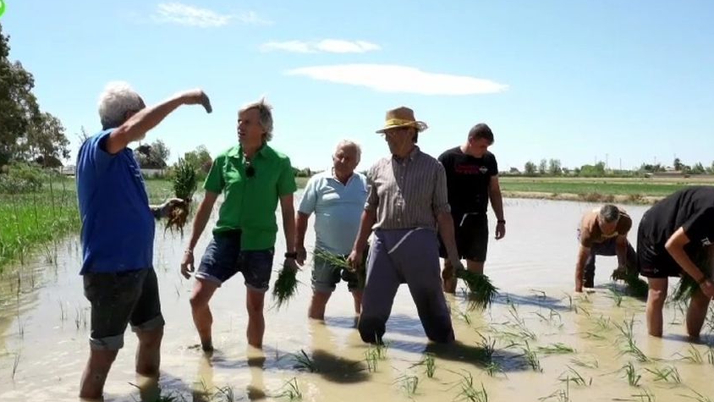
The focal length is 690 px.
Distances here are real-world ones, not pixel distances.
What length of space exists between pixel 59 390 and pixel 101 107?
1.64m

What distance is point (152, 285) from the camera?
12.4 feet

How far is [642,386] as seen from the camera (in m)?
4.00

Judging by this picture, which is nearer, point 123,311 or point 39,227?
point 123,311

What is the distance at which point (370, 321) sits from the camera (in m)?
4.96

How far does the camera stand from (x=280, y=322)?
5.92 meters

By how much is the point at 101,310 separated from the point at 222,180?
132 centimetres

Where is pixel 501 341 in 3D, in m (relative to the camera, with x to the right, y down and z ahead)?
(1.10, 1.07, 5.25)

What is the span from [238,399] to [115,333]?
2.54 feet

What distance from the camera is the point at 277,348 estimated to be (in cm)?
502

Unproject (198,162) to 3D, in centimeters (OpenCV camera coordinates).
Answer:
(-157, -39, 689)

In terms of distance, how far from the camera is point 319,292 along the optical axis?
5.87 metres

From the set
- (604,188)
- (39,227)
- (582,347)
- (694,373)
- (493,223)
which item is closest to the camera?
(694,373)

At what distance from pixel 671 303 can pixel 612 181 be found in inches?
2106

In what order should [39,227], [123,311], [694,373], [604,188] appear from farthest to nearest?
[604,188] > [39,227] > [694,373] > [123,311]

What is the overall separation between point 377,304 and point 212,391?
141 centimetres

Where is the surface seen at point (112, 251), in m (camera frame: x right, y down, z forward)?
(-1.19, 0.25, 3.40)

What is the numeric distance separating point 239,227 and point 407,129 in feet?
4.40

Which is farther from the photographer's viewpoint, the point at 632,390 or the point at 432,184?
the point at 432,184

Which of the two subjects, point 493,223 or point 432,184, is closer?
point 432,184

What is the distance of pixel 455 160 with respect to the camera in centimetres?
693

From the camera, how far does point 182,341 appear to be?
515 centimetres

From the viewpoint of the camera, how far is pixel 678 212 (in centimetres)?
495
